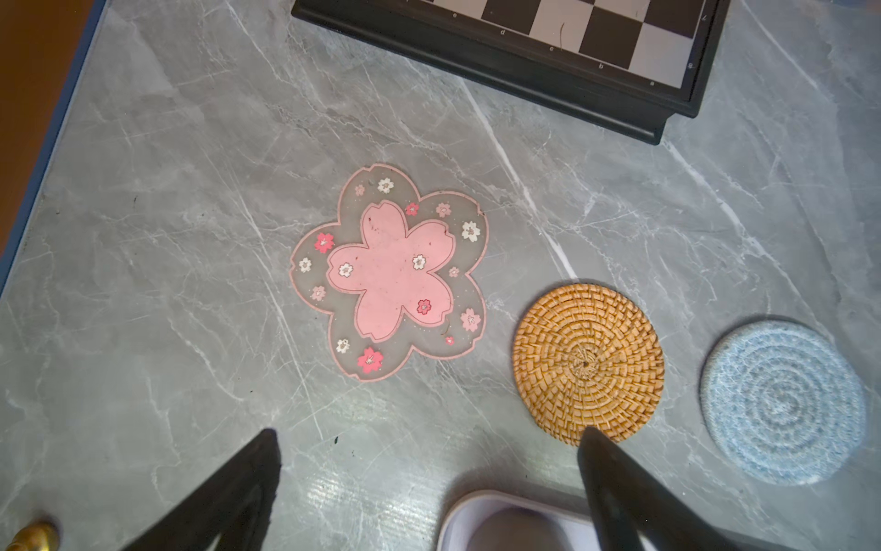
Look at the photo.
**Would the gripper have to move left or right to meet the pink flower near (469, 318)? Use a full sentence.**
For alignment with the pink flower near (469, 318), the direction of travel is right.

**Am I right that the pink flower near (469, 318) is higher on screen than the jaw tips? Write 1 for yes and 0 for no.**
1.

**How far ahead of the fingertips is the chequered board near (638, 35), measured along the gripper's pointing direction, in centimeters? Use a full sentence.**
The fingertips would draw even with the chequered board near (638, 35) after a forward move of 19.6 centimeters.

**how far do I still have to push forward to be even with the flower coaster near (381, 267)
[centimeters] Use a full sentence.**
The flower coaster near (381, 267) lies ahead of the gripper tips, along the gripper axis, by 15.1 centimeters.

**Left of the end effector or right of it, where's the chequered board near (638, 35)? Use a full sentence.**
The chequered board near (638, 35) is positioned to the gripper's right.

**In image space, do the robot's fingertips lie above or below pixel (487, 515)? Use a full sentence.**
In the image, the robot's fingertips are above pixel (487, 515).

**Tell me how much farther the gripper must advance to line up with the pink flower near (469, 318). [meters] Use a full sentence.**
The axial distance from the jaws to the pink flower near (469, 318) is 0.129 meters.

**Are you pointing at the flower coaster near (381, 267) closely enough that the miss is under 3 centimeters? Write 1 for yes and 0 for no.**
0

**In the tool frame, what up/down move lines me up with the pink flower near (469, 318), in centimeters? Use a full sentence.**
For the arm to point straight at the pink flower near (469, 318), its up/down shift in the gripper's frame is 4.6 centimeters down.

